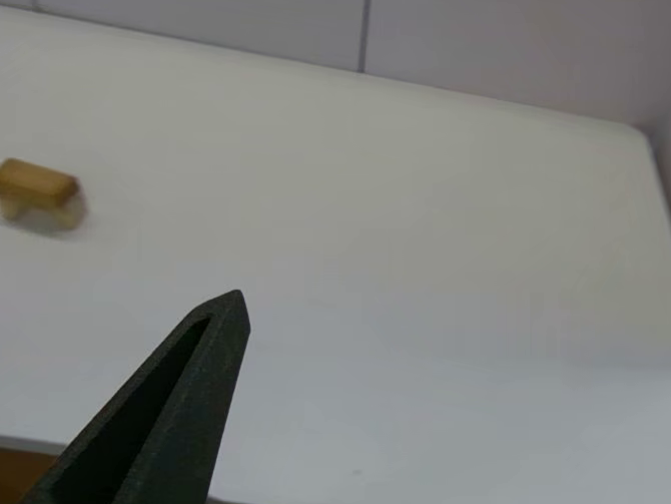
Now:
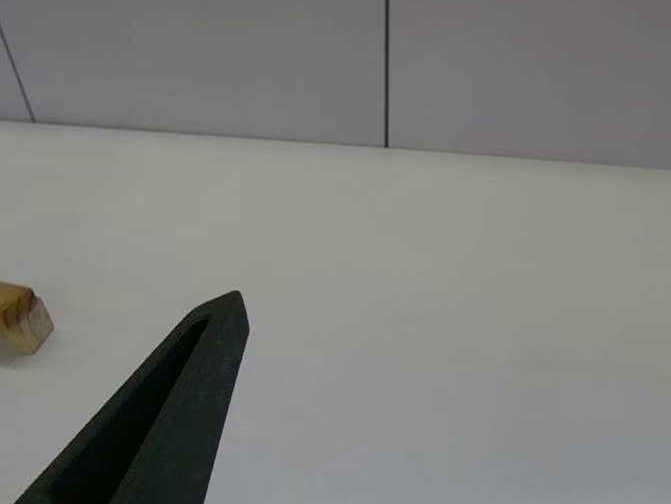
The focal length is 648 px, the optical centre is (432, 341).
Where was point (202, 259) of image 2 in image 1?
[204, 160]
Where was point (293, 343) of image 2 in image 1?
[279, 239]
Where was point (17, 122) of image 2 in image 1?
[23, 6]
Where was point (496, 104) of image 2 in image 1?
[458, 45]
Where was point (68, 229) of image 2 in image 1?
[87, 122]
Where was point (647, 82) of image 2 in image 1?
[586, 42]
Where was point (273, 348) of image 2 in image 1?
[263, 241]
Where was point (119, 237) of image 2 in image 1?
[132, 134]
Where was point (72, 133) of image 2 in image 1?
[77, 24]
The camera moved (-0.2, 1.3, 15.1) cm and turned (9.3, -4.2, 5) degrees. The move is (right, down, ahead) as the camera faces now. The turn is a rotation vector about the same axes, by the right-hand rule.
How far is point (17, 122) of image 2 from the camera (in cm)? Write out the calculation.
Same point in image 1: (23, 6)
Lens distortion: small
With the camera's turn undone = (23, 6) rotated by (-9.3, 4.2, -5) degrees = (88, 171)
Shift in x = 88 - 17 = 71 px
Pixels from centre = 88 - 432 = -344 px
Depth = (focal length * move right - pixels from centre * move ahead) / shift = (648 * (-0.2) - (-344) * 15.1) / 71 = (-129.6 - (-5194.4)) / 71 = 5064.8 / 71 = 71.3 cm
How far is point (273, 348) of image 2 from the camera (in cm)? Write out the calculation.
Same point in image 1: (263, 241)
Lens distortion: small
With the camera's turn undone = (263, 241) rotated by (-9.3, 4.2, -5) degrees = (311, 360)
Shift in x = 311 - 273 = 38 px
Pixels from centre = 311 - 432 = -121 px
Depth = (focal length * move right - pixels from centre * move ahead) / shift = (648 * (-0.2) - (-121) * 15.1) / 38 = (-129.6 - (-1827.1)) / 38 = 1697.5 / 38 = 44.7 cm
